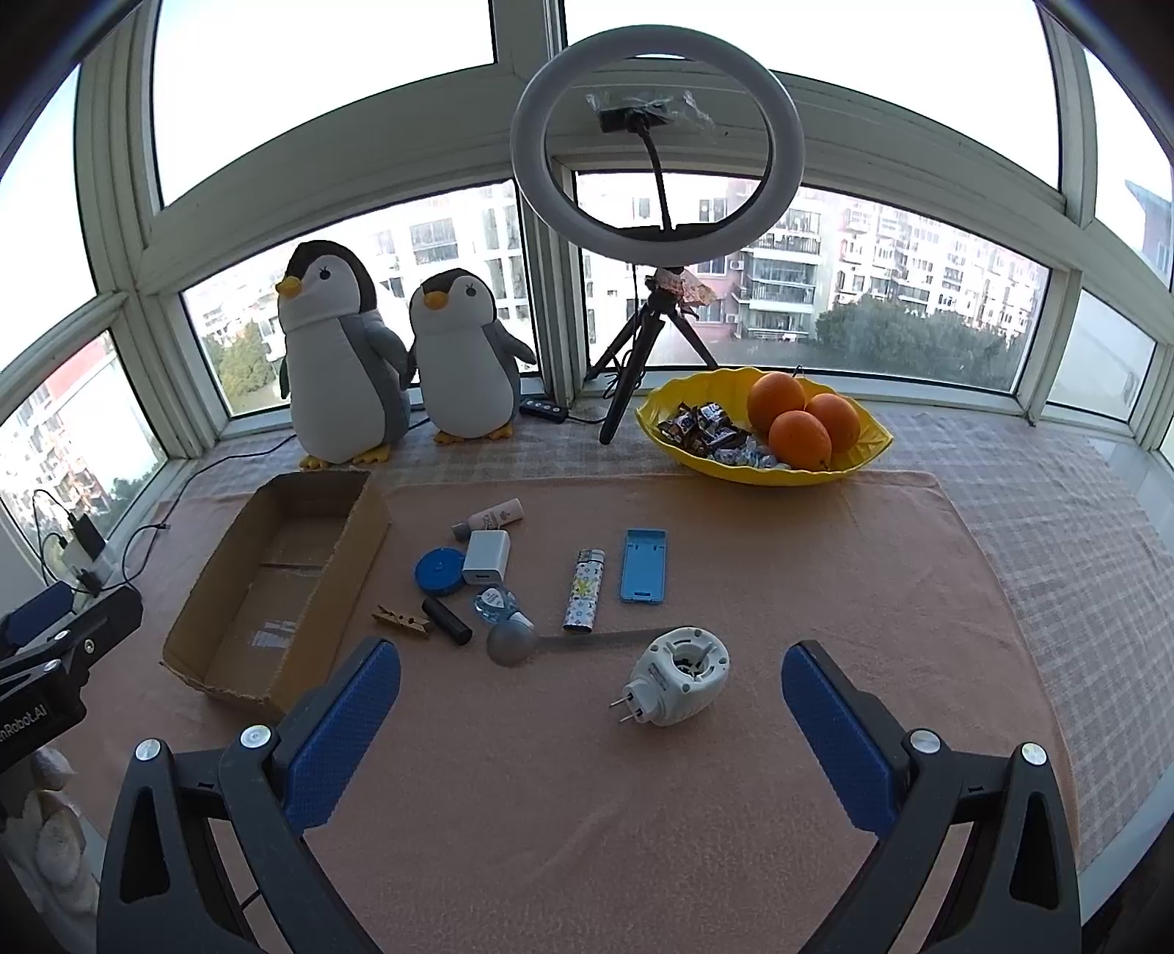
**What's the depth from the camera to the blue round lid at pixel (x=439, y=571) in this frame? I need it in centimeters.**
approximately 39 cm

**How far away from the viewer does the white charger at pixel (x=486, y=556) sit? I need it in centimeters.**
approximately 39 cm

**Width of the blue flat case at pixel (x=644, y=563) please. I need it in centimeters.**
approximately 4 cm

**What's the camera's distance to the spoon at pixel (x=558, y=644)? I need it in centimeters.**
approximately 35 cm

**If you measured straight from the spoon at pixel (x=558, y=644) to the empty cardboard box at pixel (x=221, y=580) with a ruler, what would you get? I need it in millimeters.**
approximately 366 mm

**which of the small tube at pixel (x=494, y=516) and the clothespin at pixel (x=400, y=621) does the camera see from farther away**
the small tube

